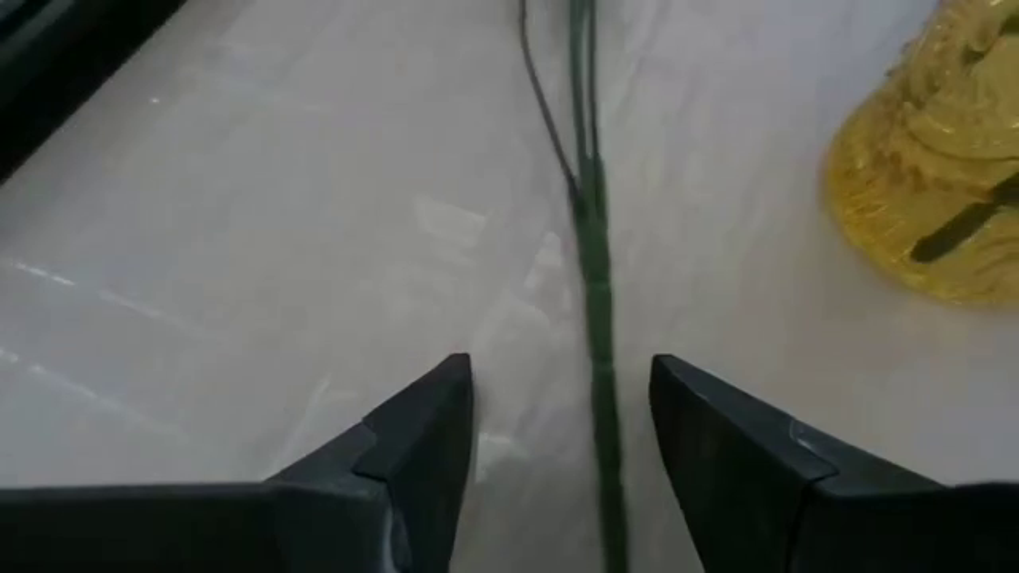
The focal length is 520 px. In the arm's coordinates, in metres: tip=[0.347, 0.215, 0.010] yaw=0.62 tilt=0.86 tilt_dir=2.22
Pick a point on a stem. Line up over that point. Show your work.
Stem: pixel (594, 287)
Spot straight below the gripper: (561, 388)
Gap right in the picture ≈ 0.009 m
Gap up in the picture ≈ 0.024 m
Picture right, in the arm's axes = (cos(yaw), sin(yaw)) = (cos(0.62), sin(0.62)) = (0.814, 0.581)
Picture up, in the arm's axes = (-sin(yaw), cos(yaw)) = (-0.581, 0.814)
Move = gap right × picture right + gap up × picture up = 0.009 × (0.814, 0.581) + 0.024 × (-0.581, 0.814) = (-0.007, 0.025) m
New position = tip + move = (0.347, 0.215) + (-0.007, 0.025) = (0.340, 0.240) m
Length of the move = √((-0.007)² + 0.025²) = 0.026 m
Lined up already (within 0.02 m)? 0.026 ≥ 0.02, so no
